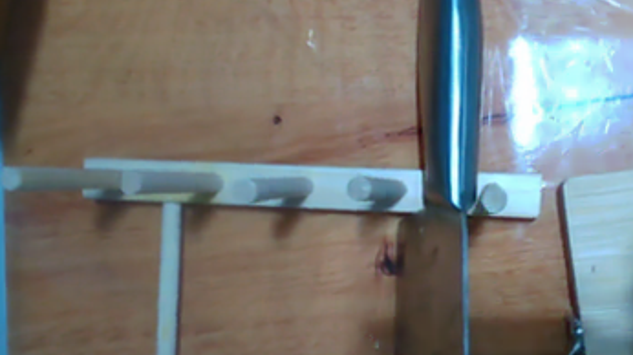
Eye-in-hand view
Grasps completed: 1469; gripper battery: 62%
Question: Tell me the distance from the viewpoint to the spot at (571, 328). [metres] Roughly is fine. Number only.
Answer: 0.35

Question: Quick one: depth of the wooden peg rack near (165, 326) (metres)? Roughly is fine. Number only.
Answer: 0.38

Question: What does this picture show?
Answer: A pale wooden rack with pegs, a metal-handled utensil with a flat blade, and part of a light wooden board are seen against a brown wooden surface.

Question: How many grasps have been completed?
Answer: 1469 grasps have been completed.

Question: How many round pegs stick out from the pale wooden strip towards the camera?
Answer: Five round pegs stick out from the strip.

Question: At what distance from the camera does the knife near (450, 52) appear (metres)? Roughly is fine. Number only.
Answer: 0.31

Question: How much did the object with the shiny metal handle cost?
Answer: Can't tell from the photo.

